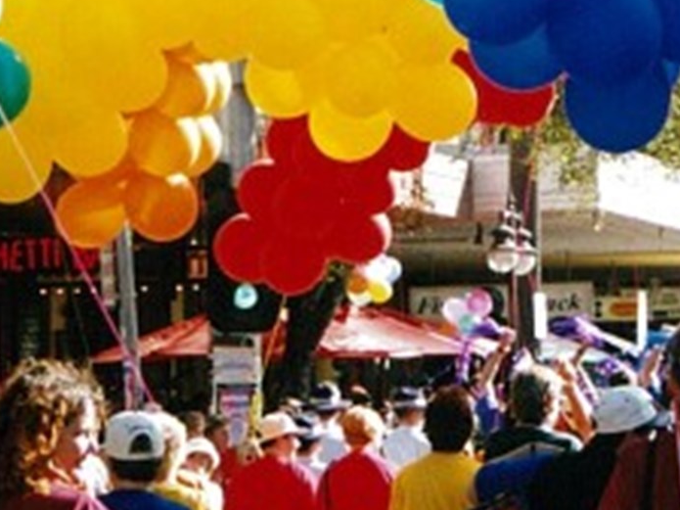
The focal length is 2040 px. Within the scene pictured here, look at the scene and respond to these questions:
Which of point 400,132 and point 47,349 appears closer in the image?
point 400,132

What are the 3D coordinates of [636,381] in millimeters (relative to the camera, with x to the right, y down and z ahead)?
(1405, 598, 9647)

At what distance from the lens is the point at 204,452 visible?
26.7ft

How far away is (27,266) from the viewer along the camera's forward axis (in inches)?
743

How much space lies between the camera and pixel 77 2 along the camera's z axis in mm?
6076

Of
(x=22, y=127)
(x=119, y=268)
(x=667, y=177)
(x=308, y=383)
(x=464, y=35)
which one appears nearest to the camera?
(x=464, y=35)

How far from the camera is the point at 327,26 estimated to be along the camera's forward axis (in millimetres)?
6083

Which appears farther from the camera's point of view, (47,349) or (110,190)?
(47,349)

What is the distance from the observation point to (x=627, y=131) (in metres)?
6.04

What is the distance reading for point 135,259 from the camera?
21.8 metres

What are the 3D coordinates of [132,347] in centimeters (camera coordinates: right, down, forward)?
(-113, 51, 1115)

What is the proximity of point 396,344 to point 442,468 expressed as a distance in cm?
1194

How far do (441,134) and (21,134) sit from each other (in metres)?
1.36

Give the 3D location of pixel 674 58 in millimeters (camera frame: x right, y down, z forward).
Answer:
(932, -548, 5673)

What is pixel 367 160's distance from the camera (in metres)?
7.48

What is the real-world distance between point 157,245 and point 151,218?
14880mm

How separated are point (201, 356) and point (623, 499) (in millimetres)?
15888

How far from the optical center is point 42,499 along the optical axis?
15.6 ft

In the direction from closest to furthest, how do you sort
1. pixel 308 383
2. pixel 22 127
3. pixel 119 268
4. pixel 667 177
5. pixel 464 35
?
1. pixel 464 35
2. pixel 22 127
3. pixel 119 268
4. pixel 308 383
5. pixel 667 177

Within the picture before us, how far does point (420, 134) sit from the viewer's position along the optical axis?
6.62 m

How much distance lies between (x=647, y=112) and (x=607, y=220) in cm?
1931

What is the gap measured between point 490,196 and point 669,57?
16633mm

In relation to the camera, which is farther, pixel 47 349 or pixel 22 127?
pixel 47 349
